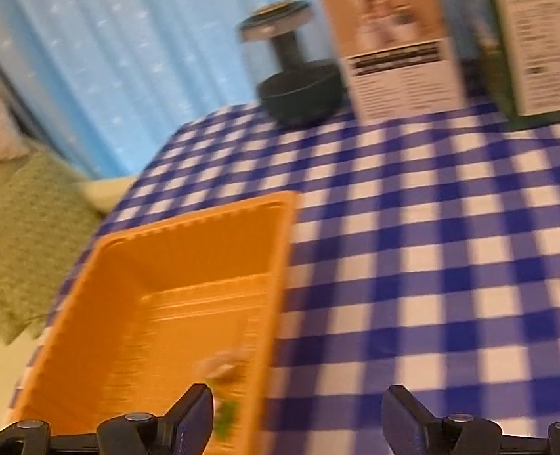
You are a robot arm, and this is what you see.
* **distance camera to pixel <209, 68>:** 1.07 meters
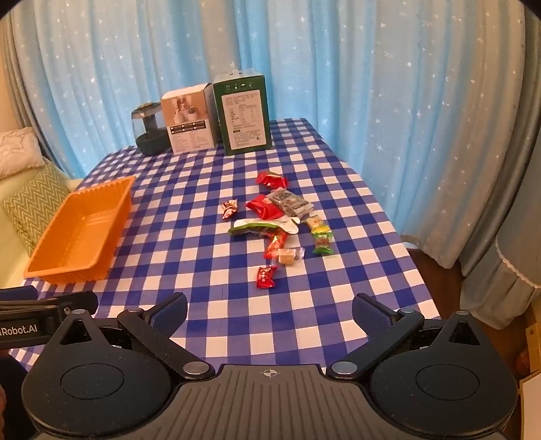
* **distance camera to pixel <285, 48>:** 0.68 meters
